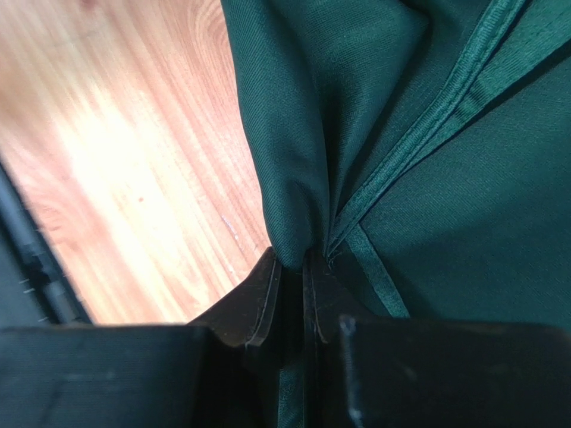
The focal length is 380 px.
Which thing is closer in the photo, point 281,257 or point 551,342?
point 551,342

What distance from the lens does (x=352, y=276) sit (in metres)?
0.150

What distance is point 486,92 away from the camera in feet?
0.391

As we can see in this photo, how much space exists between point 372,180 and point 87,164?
0.152 meters

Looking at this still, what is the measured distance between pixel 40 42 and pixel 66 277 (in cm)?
13.1

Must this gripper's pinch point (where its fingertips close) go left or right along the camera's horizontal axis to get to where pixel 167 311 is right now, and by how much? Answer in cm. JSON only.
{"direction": "left", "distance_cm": 6.3}

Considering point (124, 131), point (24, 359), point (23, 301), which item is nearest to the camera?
point (24, 359)

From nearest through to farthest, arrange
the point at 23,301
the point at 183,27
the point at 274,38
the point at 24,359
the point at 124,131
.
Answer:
the point at 24,359 < the point at 274,38 < the point at 183,27 < the point at 124,131 < the point at 23,301

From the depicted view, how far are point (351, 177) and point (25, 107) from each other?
19.2 centimetres

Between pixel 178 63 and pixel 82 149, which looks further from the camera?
pixel 82 149

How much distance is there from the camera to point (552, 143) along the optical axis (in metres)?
0.116

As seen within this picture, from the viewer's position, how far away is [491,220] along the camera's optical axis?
0.415 ft

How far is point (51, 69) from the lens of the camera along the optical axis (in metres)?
0.201

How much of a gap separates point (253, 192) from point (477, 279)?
9.3cm

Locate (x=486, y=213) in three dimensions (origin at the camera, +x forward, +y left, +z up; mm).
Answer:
(126, -67, 0)

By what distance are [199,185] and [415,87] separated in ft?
0.329

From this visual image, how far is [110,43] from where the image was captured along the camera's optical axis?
7.13 inches

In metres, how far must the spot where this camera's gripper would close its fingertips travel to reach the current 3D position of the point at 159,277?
0.084

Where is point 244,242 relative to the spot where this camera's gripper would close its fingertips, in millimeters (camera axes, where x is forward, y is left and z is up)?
(22, 20, 4)

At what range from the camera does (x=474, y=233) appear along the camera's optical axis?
13.0 cm

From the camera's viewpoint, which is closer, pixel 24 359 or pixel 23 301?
pixel 24 359

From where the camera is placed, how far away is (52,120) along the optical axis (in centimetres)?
20.8

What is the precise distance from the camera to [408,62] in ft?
0.410

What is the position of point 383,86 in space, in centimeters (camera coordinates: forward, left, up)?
(12.5, -3.2, 4.2)

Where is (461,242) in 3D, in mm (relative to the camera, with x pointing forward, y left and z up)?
(132, -61, -10)

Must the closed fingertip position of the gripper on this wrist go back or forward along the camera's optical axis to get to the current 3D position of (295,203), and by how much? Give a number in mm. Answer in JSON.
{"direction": "back", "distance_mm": 26}

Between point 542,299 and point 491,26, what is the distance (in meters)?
0.090
